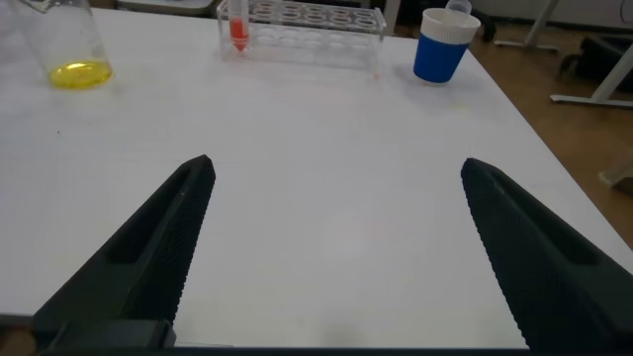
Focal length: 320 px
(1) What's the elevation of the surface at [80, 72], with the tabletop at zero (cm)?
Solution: 2.1 centimeters
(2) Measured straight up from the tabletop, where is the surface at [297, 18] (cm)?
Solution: 6.7 centimeters
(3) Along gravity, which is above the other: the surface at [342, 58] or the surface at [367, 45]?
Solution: the surface at [367, 45]
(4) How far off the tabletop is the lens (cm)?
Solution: 22.8 centimeters
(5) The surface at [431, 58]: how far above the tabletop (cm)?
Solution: 4.4 centimeters
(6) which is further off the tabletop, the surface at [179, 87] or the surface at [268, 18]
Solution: the surface at [268, 18]
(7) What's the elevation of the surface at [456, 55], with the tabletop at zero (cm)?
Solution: 5.3 centimeters
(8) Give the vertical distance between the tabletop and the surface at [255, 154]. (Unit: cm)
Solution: 0.0 centimeters
